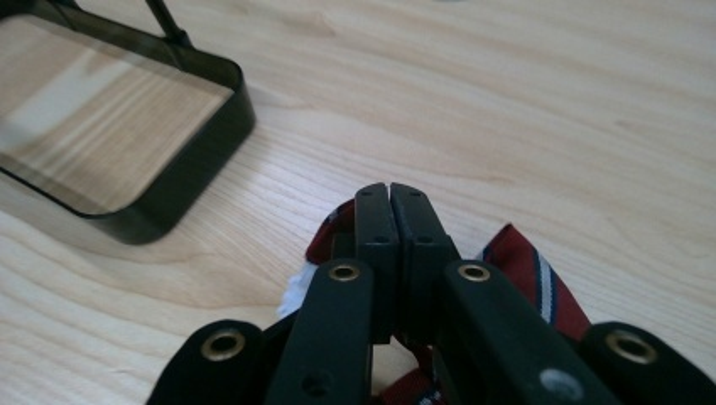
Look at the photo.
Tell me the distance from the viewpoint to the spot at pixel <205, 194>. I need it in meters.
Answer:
I'd say 0.179 meters.
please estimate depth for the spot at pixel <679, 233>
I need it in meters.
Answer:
I'd say 0.163 meters.
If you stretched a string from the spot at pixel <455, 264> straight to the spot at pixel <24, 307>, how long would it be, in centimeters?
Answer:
Around 18.2 centimeters.
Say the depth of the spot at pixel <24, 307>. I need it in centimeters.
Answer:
The depth is 15.4 centimeters.
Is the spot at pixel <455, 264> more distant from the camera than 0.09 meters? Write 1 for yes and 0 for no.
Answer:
0
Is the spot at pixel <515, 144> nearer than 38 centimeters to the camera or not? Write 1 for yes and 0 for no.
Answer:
1
